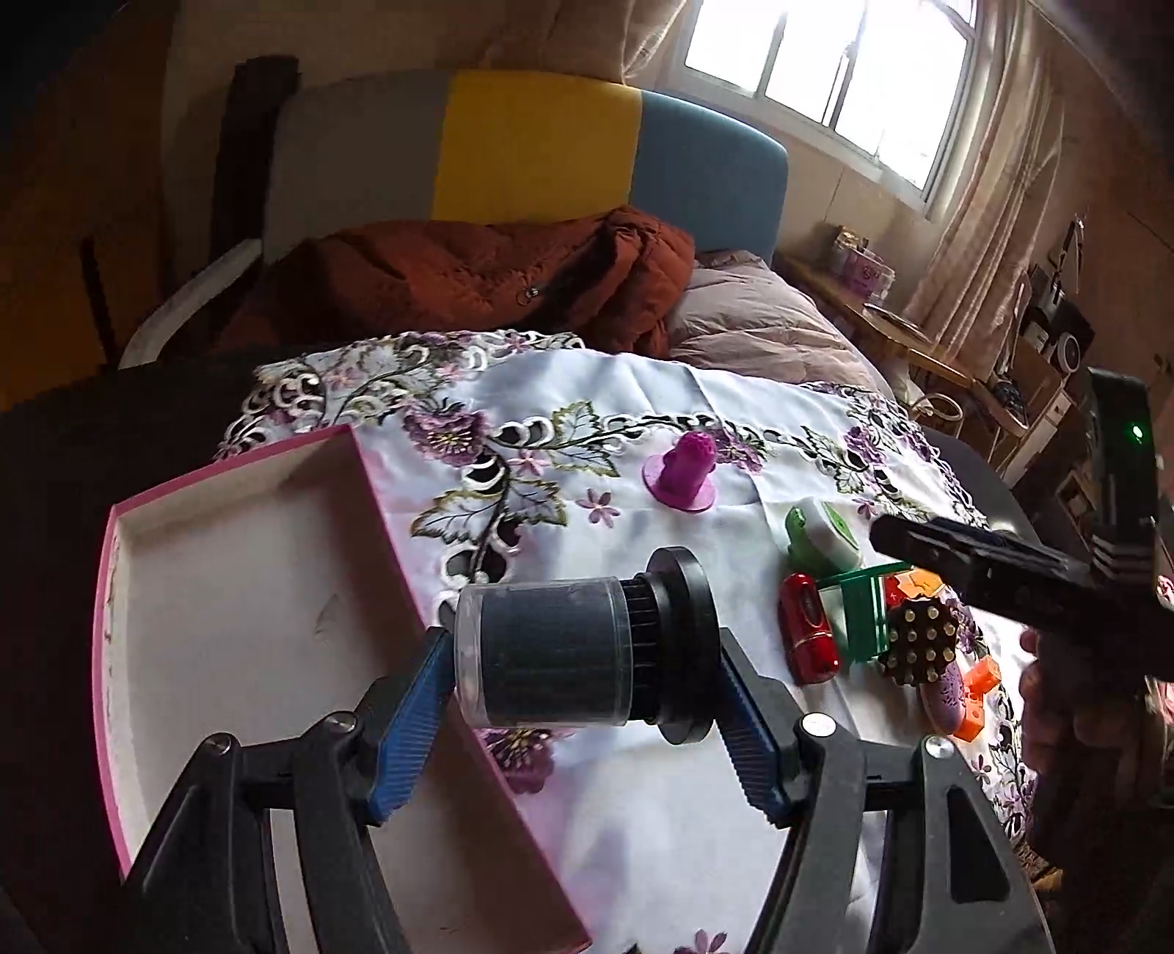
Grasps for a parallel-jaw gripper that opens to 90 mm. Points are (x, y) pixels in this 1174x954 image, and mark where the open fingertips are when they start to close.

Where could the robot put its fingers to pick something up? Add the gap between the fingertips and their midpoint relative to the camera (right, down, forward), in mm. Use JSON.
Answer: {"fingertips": [[779, 677], [845, 668]], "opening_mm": 55, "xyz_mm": [142, 95, 229]}

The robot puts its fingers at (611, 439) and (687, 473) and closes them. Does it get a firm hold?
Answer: No

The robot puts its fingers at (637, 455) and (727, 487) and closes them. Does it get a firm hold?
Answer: Yes

